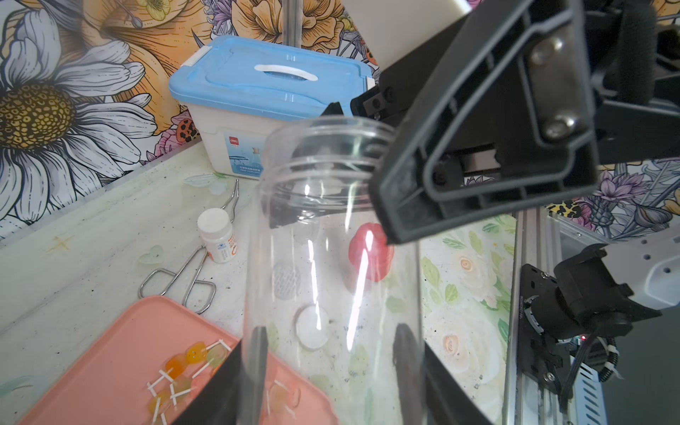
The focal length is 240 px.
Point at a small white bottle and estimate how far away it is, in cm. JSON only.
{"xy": [216, 229], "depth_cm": 33.5}
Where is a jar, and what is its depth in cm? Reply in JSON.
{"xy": [331, 343], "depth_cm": 5.5}
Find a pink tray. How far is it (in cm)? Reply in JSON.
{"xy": [100, 393], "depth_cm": 27.1}
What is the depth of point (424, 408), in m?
0.062
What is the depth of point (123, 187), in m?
0.454
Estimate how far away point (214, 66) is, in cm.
41.6
